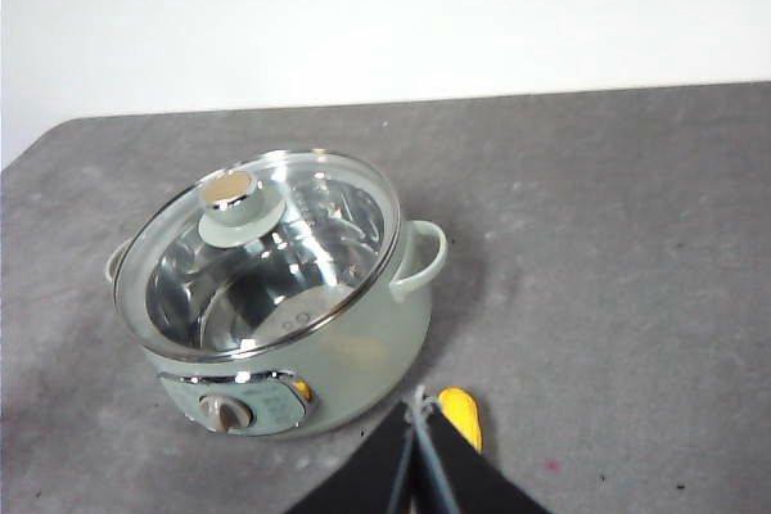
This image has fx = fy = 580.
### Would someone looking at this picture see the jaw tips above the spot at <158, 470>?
Yes.

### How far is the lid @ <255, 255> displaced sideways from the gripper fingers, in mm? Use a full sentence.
The lateral move that lines the hand up with the lid @ <255, 255> is 156 mm to the left.

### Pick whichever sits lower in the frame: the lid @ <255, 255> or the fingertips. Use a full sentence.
In the frame, the fingertips appear lower than the lid @ <255, 255>.

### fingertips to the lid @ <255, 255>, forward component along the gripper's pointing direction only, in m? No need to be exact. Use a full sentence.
The forward distance from the fingertips along the gripper's axis to the lid @ <255, 255> is 0.41 m.

